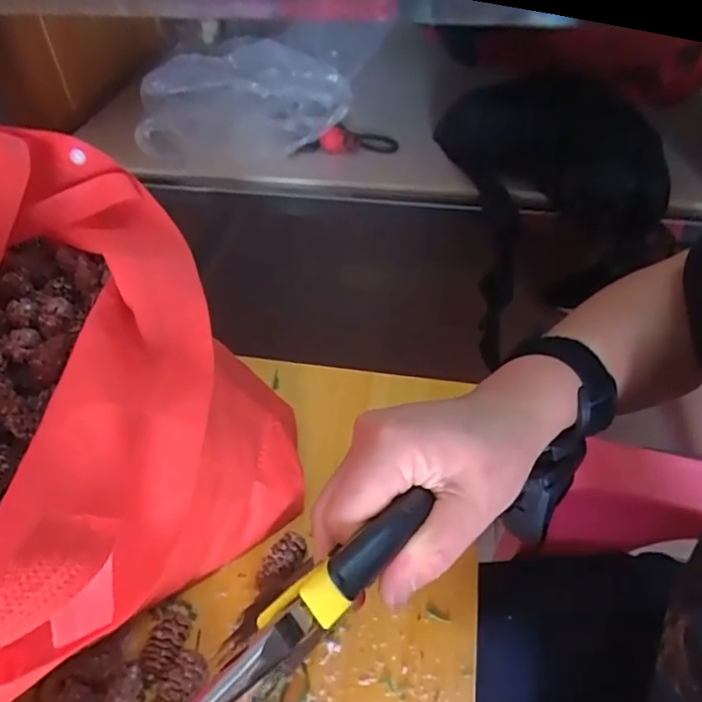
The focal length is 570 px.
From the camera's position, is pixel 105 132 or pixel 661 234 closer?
pixel 661 234

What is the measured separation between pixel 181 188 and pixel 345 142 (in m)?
0.20

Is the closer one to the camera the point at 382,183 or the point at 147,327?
the point at 147,327

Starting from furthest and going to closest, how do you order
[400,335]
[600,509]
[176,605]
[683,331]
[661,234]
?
[400,335] → [661,234] → [600,509] → [176,605] → [683,331]

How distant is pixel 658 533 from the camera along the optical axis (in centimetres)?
44.5

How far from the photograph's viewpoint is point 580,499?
1.395 ft

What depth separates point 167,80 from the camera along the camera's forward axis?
621 mm

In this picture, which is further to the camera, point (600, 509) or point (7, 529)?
point (600, 509)

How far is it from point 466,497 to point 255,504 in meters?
0.20

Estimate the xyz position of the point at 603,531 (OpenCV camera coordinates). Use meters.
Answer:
(0.198, 0.142, 0.450)

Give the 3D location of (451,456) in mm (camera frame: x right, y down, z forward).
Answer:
(40, 42, 227)

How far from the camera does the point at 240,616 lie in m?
0.36

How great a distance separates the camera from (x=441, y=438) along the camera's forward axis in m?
0.23

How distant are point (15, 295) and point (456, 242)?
468mm

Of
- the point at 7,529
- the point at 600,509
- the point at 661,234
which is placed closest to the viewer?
the point at 7,529

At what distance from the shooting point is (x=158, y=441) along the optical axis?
294 mm

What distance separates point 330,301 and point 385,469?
65.4 centimetres

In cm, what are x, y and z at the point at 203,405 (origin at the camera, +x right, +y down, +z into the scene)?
(-8.0, 2.9, 31.1)

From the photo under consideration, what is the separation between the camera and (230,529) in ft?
1.21

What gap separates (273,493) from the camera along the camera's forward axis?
0.39 metres

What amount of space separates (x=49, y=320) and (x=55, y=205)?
0.09 metres

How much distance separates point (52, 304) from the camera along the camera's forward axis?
1.354ft

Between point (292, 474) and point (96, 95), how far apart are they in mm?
772
